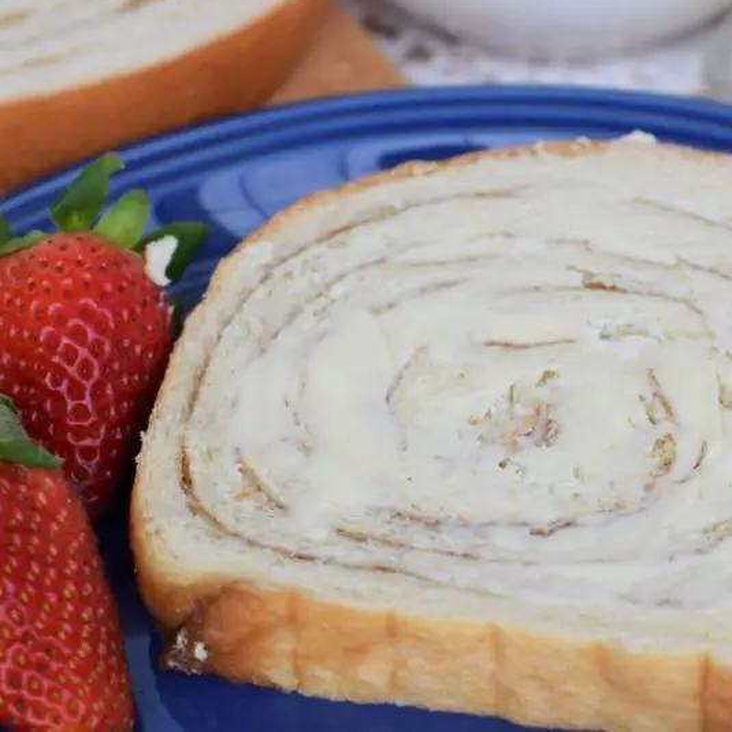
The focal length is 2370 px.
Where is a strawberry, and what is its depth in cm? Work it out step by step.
Pixel: (71, 323)
Opposite edges: (74, 181), (90, 513)
Apparent span = sqrt((90 - 74)^2 + (513 - 181)^2) = 332 px
True span: about 4.5 cm
Distance = focal length * true span / apparent span = 2370 * 4.5 / 332 = 32.1 cm
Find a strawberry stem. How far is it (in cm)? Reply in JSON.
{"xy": [74, 218], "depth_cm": 33.3}
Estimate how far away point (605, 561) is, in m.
0.308
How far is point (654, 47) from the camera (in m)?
0.448
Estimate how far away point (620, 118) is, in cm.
38.7
